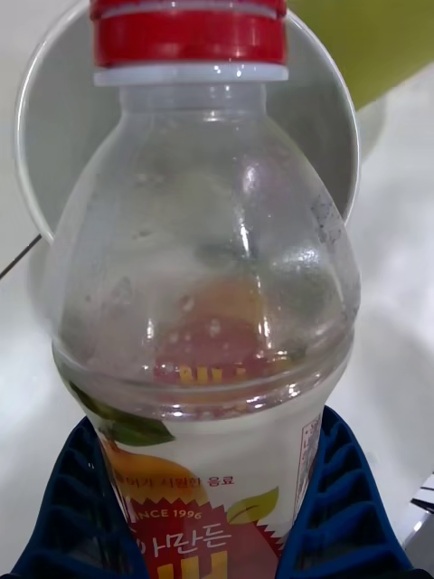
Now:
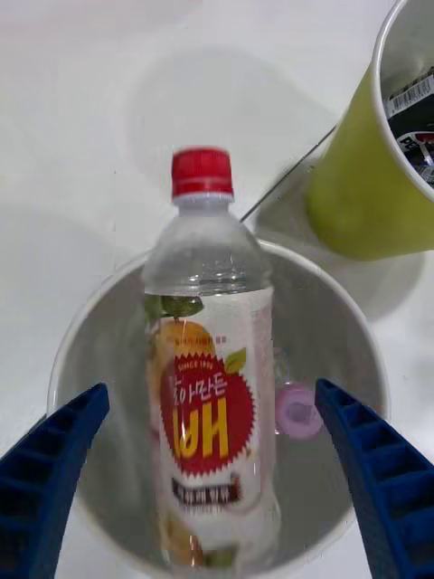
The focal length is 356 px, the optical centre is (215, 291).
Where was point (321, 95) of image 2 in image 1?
out of view
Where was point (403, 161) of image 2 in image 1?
out of view
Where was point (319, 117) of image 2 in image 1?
out of view
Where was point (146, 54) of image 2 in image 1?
out of view
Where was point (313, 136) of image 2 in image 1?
out of view
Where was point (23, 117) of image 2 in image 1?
out of view
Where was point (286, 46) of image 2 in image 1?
out of view
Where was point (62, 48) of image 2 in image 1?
out of view
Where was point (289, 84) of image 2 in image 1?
out of view
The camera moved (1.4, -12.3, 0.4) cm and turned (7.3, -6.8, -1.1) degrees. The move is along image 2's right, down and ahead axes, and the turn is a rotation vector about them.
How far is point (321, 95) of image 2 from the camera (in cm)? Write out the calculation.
Match in image 1: out of view, so can't triangulate
Estimated depth ≈ 48.4 cm
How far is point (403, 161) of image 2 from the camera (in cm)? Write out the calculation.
Match in image 1: out of view, so can't triangulate
Estimated depth ≈ 23.4 cm
